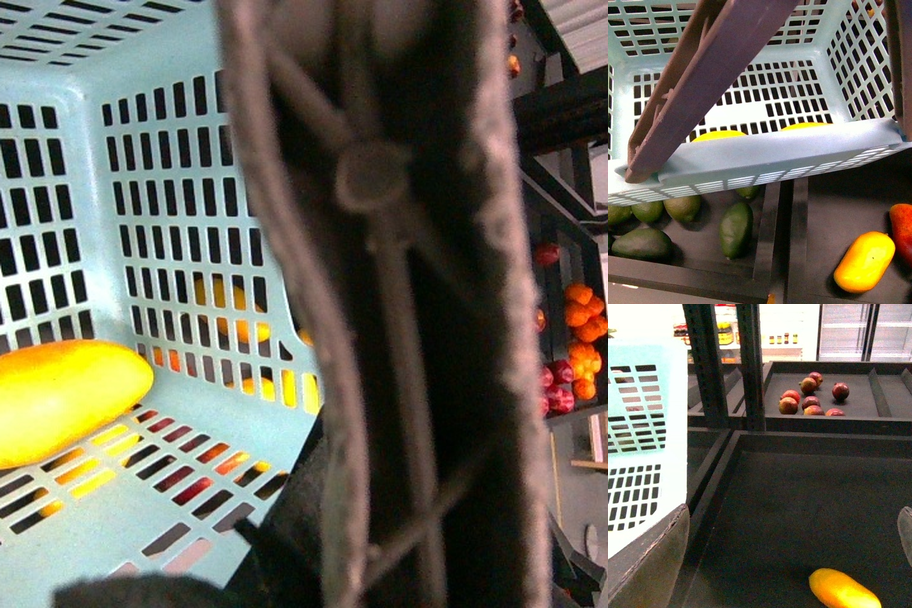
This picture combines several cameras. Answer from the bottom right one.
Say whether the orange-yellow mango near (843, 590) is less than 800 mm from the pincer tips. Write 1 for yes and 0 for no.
1
